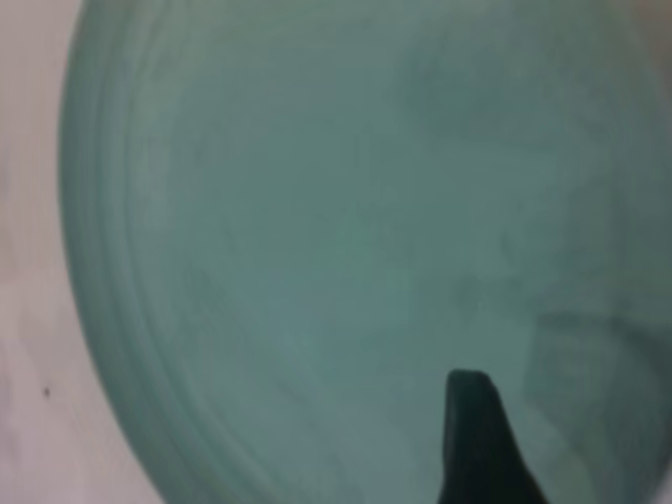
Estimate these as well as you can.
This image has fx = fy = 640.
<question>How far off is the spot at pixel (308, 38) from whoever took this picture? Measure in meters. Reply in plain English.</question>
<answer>Seen from the camera, the spot at pixel (308, 38) lies at a depth of 0.158 m.</answer>
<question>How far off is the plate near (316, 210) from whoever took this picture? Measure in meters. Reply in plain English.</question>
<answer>Seen from the camera, the plate near (316, 210) lies at a depth of 0.165 m.</answer>
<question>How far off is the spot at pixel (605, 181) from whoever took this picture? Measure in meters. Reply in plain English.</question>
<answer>Seen from the camera, the spot at pixel (605, 181) lies at a depth of 0.118 m.</answer>
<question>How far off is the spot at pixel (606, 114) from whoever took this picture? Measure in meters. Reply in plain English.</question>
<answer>Seen from the camera, the spot at pixel (606, 114) lies at a depth of 0.122 m.</answer>
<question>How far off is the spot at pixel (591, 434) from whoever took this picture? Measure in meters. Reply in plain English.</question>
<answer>Seen from the camera, the spot at pixel (591, 434) lies at a depth of 0.130 m.</answer>
